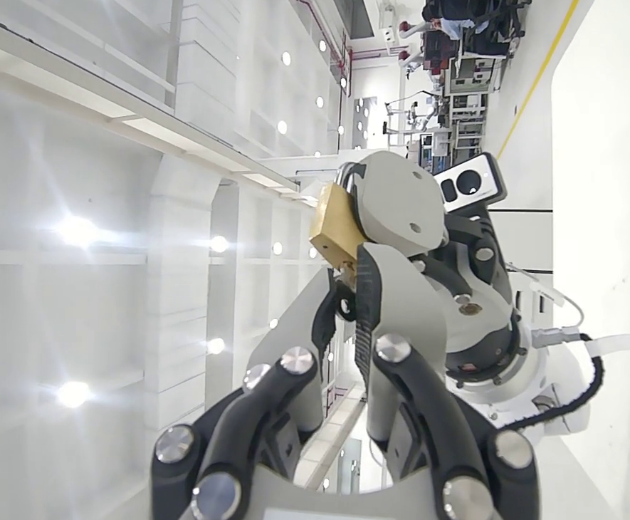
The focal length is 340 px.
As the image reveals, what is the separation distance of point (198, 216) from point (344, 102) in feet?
15.03

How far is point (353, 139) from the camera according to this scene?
7114 mm

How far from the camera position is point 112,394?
356.3 centimetres

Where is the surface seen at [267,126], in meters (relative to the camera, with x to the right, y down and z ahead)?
(-0.774, -2.178, 5.507)

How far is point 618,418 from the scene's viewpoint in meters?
0.34

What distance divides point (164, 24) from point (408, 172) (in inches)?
197.68

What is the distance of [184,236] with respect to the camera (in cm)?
410.2

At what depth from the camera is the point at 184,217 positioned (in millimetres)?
4084

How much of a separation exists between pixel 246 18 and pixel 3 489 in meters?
6.06

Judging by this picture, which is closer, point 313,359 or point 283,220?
point 313,359

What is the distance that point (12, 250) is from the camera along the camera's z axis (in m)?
2.74

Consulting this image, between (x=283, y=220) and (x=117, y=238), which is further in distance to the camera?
(x=283, y=220)

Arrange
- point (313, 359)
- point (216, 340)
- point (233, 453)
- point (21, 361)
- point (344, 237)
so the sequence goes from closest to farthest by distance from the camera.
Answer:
point (233, 453)
point (313, 359)
point (344, 237)
point (21, 361)
point (216, 340)

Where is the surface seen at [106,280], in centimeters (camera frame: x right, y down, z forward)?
(-215.1, 19.7, 347.4)

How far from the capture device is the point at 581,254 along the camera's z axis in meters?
0.45

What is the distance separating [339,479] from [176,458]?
7198mm

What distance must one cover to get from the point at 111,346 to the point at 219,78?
347.0 centimetres

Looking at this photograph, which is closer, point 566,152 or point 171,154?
point 566,152

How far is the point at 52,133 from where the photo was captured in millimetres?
2956

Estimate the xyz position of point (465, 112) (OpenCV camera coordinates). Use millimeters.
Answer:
(2563, -2534, 5699)

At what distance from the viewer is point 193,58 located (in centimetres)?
395.7

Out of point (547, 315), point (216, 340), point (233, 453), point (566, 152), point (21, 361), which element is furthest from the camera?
point (216, 340)

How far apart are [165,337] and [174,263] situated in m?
0.86
